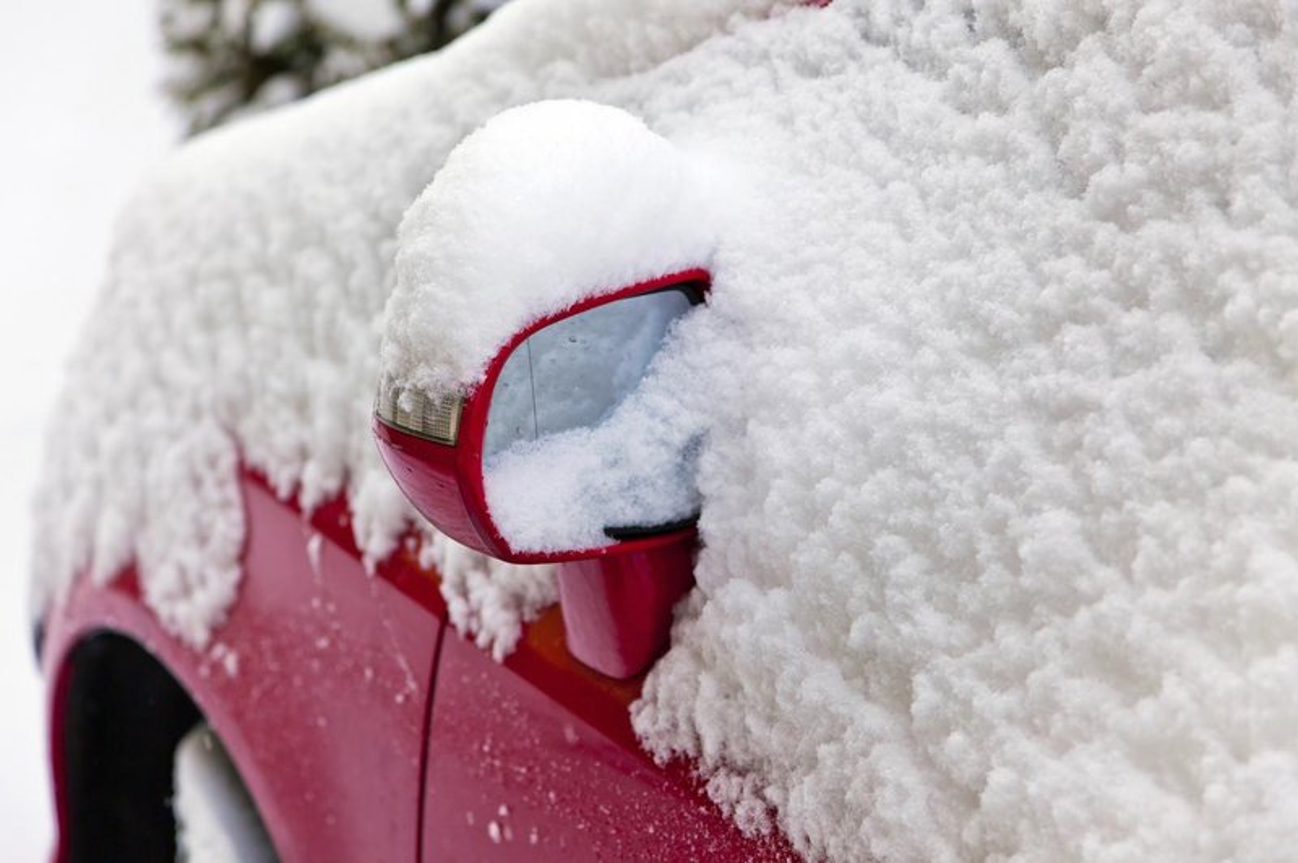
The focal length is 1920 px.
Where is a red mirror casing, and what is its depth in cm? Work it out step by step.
Location: (588, 578)
Opposite edges: (461, 406), (659, 652)
Apparent size = sqrt((659 - 461)**2 + (652 - 406)**2) = 316 px
True size ~ 19.0 cm
Distance = focal length * true size / apparent size = 1920 * 19.0 / 316 = 115.4 cm
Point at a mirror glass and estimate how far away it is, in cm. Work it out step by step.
Location: (591, 429)
Opposite edges: (545, 549), (643, 296)
Apparent size = sqrt((643 - 545)**2 + (549 - 296)**2) = 271 px
True size ~ 15.9 cm
Distance = focal length * true size / apparent size = 1920 * 15.9 / 271 = 112.6 cm
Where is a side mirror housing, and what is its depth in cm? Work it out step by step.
Location: (520, 425)
Opposite edges: (523, 328), (614, 675)
Apparent size = sqrt((614 - 523)**2 + (675 - 328)**2) = 359 px
True size ~ 21.1 cm
Distance = focal length * true size / apparent size = 1920 * 21.1 / 359 = 112.8 cm
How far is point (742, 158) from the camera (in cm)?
117.9
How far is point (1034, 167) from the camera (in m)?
1.045
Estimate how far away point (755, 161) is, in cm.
117.2
